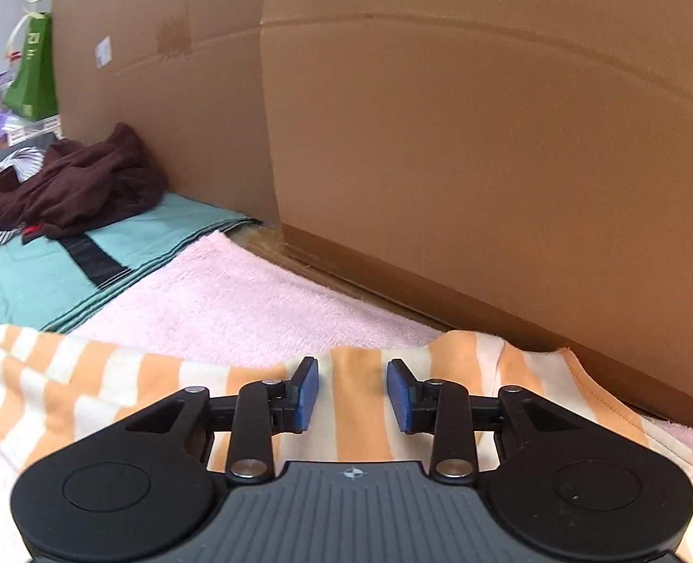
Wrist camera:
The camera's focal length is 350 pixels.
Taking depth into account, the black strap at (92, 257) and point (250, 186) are 17.8 cm apart.
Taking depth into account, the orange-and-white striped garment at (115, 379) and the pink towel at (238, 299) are 9.7 cm apart.
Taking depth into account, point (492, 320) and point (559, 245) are 6.7 cm apart.
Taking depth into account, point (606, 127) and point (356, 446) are 17.0 cm apart.
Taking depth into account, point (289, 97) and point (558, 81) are 16.2 cm apart.
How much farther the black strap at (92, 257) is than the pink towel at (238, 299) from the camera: 5.3 cm.
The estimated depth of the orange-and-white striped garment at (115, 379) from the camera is 15.1 cm.
